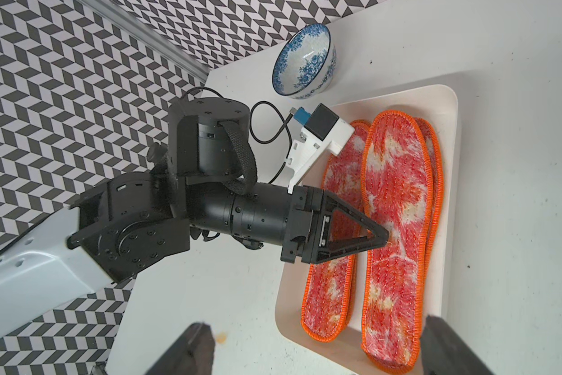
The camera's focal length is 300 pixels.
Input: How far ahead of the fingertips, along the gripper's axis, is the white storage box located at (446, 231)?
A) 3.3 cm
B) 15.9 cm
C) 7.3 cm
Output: B) 15.9 cm
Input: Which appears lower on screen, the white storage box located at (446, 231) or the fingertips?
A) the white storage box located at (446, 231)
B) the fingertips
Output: B) the fingertips
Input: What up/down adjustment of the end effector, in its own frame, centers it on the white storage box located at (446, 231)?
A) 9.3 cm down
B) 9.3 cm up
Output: A) 9.3 cm down
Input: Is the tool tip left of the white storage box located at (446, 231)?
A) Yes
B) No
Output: A) Yes
